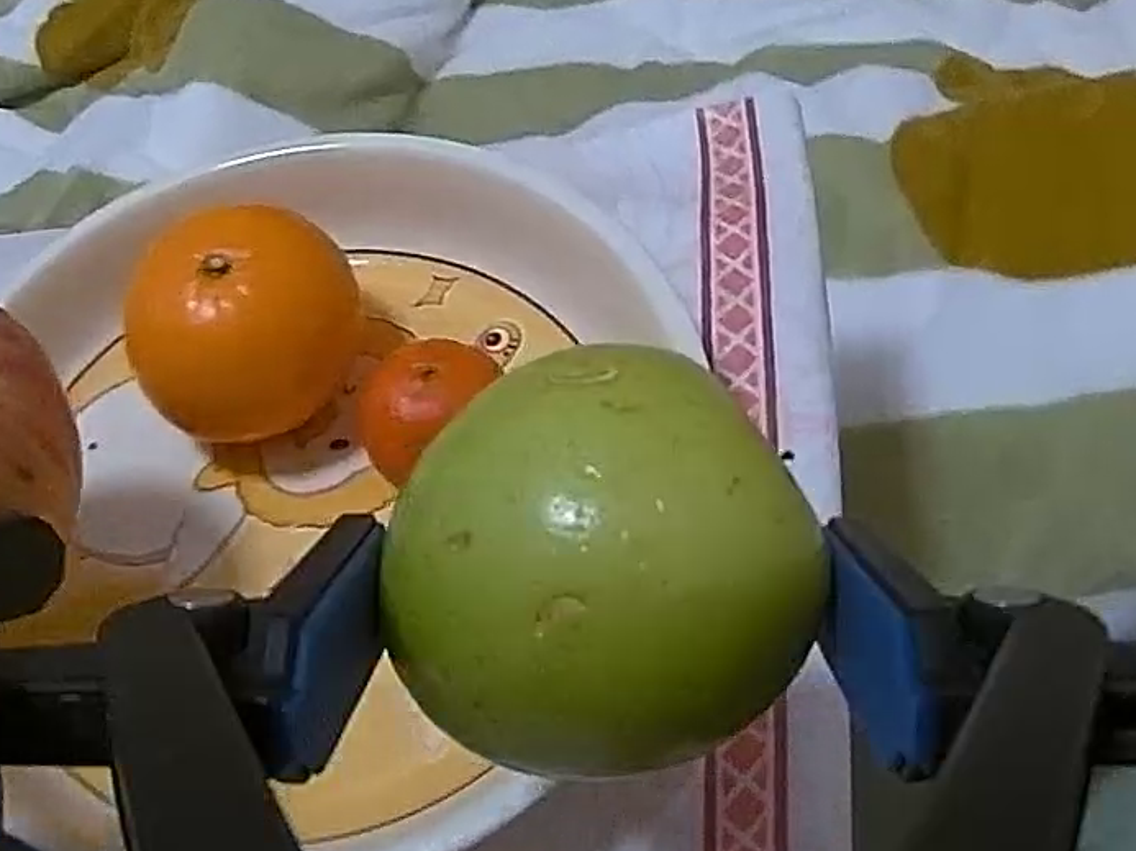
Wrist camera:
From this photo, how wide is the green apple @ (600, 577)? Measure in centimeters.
~4.7 cm
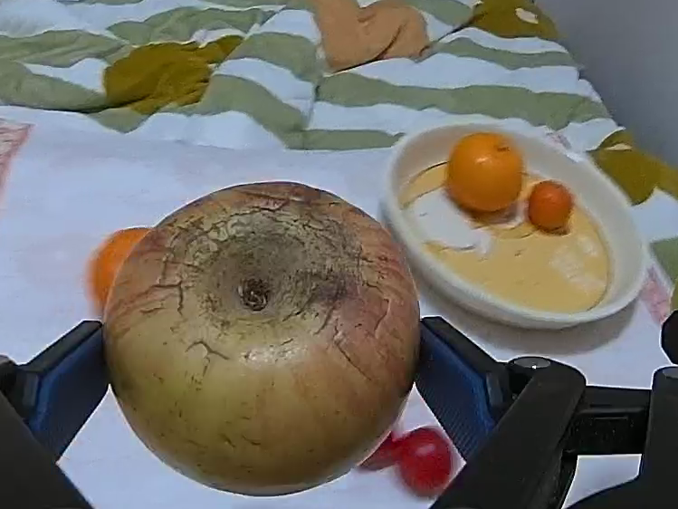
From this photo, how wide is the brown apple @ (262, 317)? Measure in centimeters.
~6.4 cm
